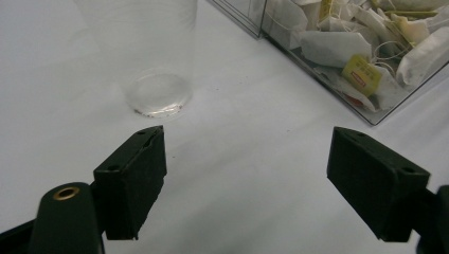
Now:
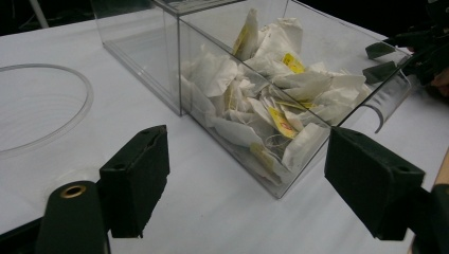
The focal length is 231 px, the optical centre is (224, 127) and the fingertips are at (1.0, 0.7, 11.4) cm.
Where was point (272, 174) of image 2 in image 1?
[370, 97]
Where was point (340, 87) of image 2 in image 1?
out of view
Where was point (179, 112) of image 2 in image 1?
[257, 34]
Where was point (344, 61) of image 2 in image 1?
out of view
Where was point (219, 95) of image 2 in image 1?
[316, 2]
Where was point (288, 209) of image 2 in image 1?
[387, 133]
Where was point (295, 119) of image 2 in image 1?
[421, 23]
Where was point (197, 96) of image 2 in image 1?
[283, 10]
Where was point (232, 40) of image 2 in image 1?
out of view
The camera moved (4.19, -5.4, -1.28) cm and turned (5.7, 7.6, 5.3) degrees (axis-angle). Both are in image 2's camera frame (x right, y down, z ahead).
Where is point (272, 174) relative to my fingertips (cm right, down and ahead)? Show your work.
In image 1: (370, 97)
Lens distortion: small
Corrected for the turn = (370, 97) rotated by (-5.7, -7.6, -5.3) degrees = (327, 110)
Disparity in y = 110 - 174 = -64 px
Pixels from centre = 110 - 127 = -17 px
Depth = (focal length * move down - pixels from centre * move ahead) / disparity = (231 * (-5.4) - (-17) * (-1.28)) / (-64) = (-1247.4 - 21.76) / (-64) = -1269.16 / (-64) = 19.8 cm
Right of the camera = (x - centre x) * depth / focal length = (272 - 224) * 19.8 / 231 = 4.1 cm
Down from the camera = (y - centre y) * depth / focal length = (174 - 127) * 19.8 / 231 = 4.0 cm
Offset = (right, down, depth) - fingertips = (4.1, 4.0, 19.8) - (1.0, 0.7, 11.4) = (3.1, 3.3, 8.4) cm
Between the fingers? no
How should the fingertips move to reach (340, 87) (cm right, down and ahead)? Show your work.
In image 1: out of view, so can't triangulate
Depth: about 20.8 cm
Right of the camera = (x - centre x) * depth / focal length = (340 - 224) * 20.8 / 231 = 10.4 cm
Down from the camera = (y - centre y) * depth / focal length = (87 - 127) * 20.8 / 231 = -3.6 cm
Offset = (right, down, depth) - fingertips = (10.4, -3.6, 20.8) - (1.0, 0.7, 11.4) = (9.4, -4.3, 9.4) cm
Between the fingers? no
